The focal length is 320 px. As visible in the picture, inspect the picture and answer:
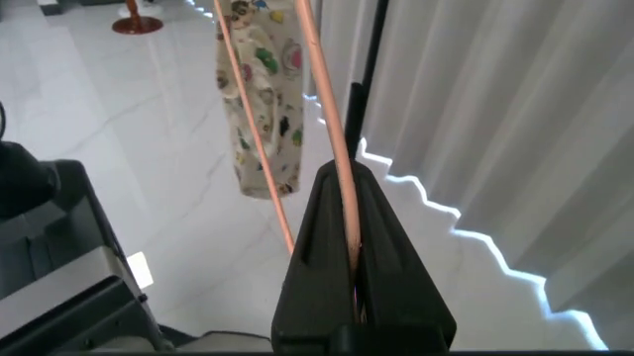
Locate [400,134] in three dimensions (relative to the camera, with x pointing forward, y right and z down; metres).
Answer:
(1.507, 0.402, -0.202)

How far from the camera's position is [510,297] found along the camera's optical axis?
3.952 feet

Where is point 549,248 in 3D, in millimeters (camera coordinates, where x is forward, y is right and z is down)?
(1140, 838, 253)

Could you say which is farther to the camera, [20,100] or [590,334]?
[20,100]

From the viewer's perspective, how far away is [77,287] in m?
0.364

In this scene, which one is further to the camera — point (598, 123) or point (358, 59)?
point (358, 59)

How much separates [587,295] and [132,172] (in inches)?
74.98

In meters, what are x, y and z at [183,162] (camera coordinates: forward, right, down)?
(1.614, -0.657, -0.077)

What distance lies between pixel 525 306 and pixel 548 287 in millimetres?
128

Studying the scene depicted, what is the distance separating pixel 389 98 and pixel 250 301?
3.401 feet

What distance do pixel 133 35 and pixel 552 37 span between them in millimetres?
2810

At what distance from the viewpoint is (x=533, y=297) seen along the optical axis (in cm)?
120.6

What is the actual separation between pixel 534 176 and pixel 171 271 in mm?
1340

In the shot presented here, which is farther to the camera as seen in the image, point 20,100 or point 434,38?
point 20,100

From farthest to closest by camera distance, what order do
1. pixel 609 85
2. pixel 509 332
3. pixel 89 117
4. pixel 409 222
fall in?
1. pixel 89 117
2. pixel 409 222
3. pixel 509 332
4. pixel 609 85

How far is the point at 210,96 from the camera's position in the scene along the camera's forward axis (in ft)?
6.607

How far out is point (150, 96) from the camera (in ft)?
6.525

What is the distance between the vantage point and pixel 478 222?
1378 millimetres

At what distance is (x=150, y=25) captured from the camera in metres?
2.688

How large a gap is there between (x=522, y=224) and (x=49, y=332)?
1.365 m

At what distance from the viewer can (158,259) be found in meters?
1.234

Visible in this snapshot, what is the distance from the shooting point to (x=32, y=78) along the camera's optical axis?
6.822 ft

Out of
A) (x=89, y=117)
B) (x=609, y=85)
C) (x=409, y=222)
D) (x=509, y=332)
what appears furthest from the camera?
(x=89, y=117)
